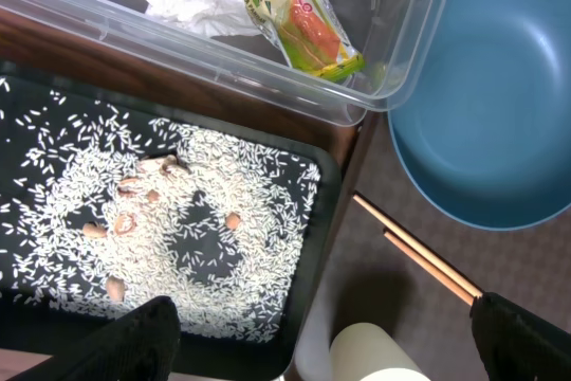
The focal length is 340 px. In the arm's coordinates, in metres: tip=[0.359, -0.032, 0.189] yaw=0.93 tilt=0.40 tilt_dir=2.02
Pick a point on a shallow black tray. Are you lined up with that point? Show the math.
Shallow black tray: at (39, 329)
Spot straight below the gripper: (276, 207)
Offset right in the picture ~ -0.179 m
Offset up in the picture ~ -0.088 m
Picture right, in the arm's axes = (cos(yaw), sin(yaw)) = (cos(0.93), sin(0.93)) = (0.598, 0.802)
Picture up, in the arm's axes = (-sin(yaw), cos(yaw)) = (-0.802, 0.598)
Move = offset right * picture right + offset up * picture up = -0.179 * (0.598, 0.802) + (-0.088) * (-0.802, 0.598) = (-0.036, -0.196) m
Goal = tip + move = (0.359, -0.032) + (-0.036, -0.196) = (0.323, -0.228) m
Length of the move = sqrt((-0.036)**2 + (-0.196)**2) = 0.199 m
Lined up (within 0.02 m)? 0.199 >= 0.02, so no
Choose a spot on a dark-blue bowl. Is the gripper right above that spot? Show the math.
Dark-blue bowl: at (507, 123)
Spot straight below the gripper: (276, 207)
Offset right in the picture ~ 0.208 m
Offset up in the picture ~ 0.074 m
Picture right, in the arm's axes = (cos(yaw), sin(yaw)) = (cos(0.93), sin(0.93)) = (0.598, 0.802)
Picture up, in the arm's axes = (-sin(yaw), cos(yaw)) = (-0.802, 0.598)
Move = offset right * picture right + offset up * picture up = 0.208 * (0.598, 0.802) + 0.074 * (-0.802, 0.598) = (0.065, 0.211) m
Goal = tip + move = (0.359, -0.032) + (0.065, 0.211) = (0.424, 0.179) m
Length of the move = sqrt(0.065**2 + 0.211**2) = 0.221 m
Lined up (within 0.02 m)? 0.221 >= 0.02, so no
